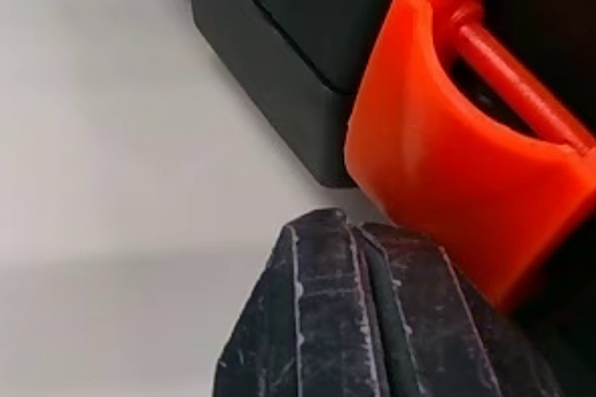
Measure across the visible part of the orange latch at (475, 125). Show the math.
Real size ≈ 2.8 cm
Opposite edges: (377, 34), (580, 224)
Size in pixels = √((580 − 377)² + (224 − 34)²) = 278 px
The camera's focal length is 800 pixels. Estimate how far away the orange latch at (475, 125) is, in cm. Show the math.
Distance = focal length × real size / size in pixels = 800 × 2.8 / 278 = 8.1 cm
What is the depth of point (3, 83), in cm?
13.1
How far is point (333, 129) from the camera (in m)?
0.108
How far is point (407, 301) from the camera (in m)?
0.074
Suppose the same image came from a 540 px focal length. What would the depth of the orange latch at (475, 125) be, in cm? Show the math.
Distance = focal length × real size / size in pixels = 540 × 2.8 / 278 = 5.4 cm
